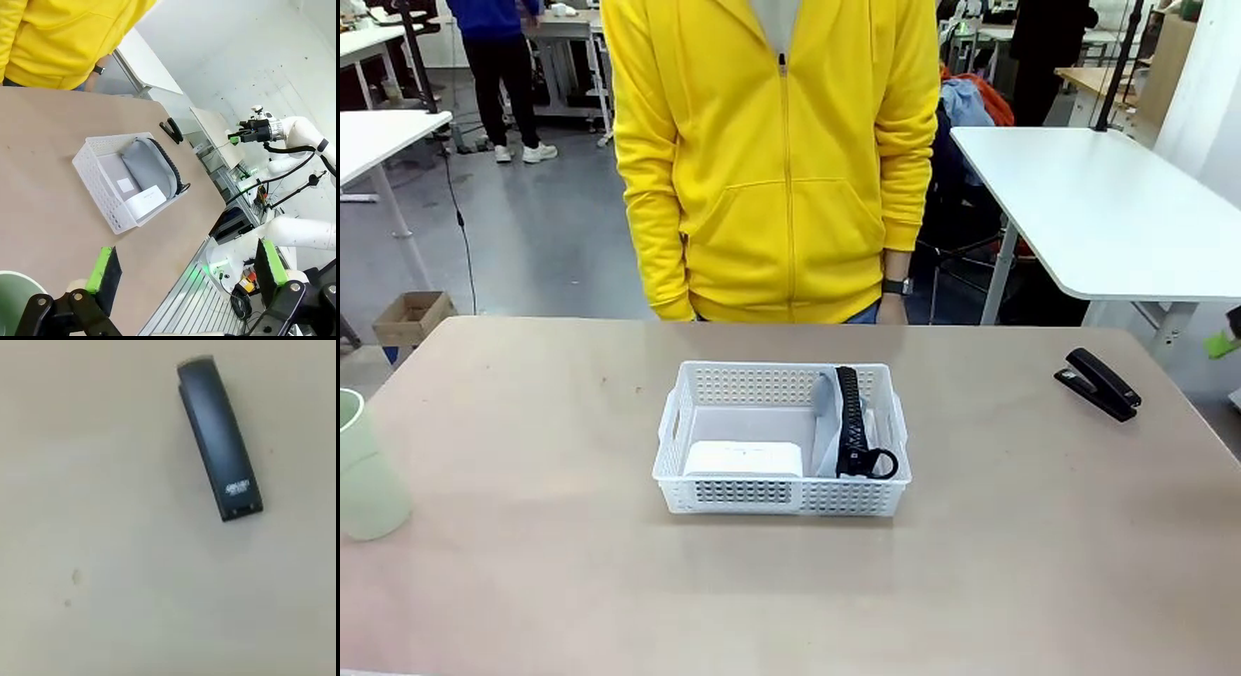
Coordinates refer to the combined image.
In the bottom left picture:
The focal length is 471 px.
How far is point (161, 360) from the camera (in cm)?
37.6
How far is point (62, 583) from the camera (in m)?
0.38
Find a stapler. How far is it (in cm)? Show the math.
Location: (220, 435)
Edge pixels: (198, 445), (239, 431)
Span in the image = sqrt((239 - 198)^2 + (445 - 431)^2) = 43 px
True span ≈ 3.0 cm
Distance = focal length * true span / span in the image = 471 * 3.0 / 43 = 32.9 cm
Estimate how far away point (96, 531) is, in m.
0.37
